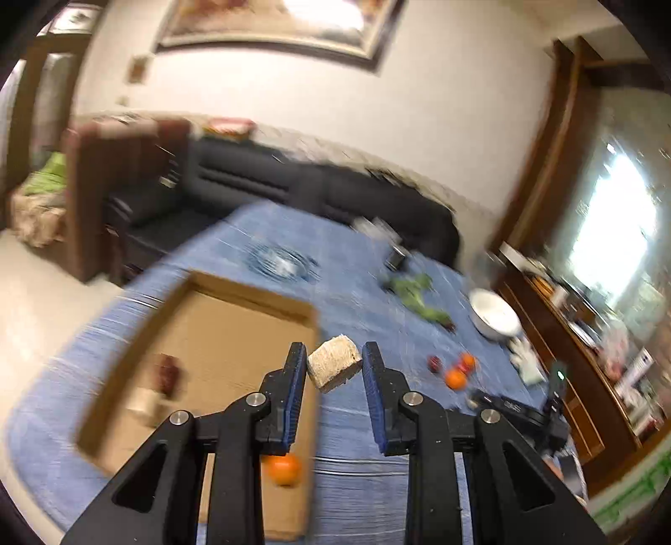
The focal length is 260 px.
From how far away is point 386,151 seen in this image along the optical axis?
1.480 meters

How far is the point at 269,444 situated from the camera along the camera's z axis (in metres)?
0.065

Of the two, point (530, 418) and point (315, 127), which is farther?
point (315, 127)

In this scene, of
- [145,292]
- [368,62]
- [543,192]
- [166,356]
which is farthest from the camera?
[368,62]

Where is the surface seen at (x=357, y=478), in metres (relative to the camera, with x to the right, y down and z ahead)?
(0.024, 0.206, 0.212)

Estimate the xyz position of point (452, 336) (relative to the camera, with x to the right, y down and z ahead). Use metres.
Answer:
(0.253, 0.116, 0.504)

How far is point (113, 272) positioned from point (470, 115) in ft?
8.138

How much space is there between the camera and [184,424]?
0.062 meters

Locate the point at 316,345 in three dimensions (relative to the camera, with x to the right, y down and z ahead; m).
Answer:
(-0.022, 0.081, 0.320)

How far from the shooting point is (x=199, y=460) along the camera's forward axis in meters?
0.059

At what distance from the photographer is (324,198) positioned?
55.07 inches

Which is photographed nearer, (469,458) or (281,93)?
(469,458)

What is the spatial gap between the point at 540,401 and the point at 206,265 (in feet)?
2.416

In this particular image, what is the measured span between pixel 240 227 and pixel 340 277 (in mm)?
272

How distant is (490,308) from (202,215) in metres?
1.512

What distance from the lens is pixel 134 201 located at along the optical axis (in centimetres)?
101.5

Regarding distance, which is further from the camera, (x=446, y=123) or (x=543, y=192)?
(x=446, y=123)

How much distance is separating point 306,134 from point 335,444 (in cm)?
168.6

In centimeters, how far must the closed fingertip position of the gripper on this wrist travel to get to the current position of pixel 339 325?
29.0

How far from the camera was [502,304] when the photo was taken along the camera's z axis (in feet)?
1.934

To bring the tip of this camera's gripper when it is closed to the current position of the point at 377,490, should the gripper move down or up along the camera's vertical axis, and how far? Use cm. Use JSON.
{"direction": "down", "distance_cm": 18.5}

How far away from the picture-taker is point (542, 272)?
96.6cm

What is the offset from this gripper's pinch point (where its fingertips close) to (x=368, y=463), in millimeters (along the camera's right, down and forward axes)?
(37, 165, 100)

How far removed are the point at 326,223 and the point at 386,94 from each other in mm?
1180

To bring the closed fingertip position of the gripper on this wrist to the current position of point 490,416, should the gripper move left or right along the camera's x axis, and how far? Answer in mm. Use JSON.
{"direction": "right", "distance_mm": 50}

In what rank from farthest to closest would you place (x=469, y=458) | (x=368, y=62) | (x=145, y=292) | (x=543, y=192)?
(x=368, y=62)
(x=543, y=192)
(x=145, y=292)
(x=469, y=458)

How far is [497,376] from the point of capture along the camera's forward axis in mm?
425
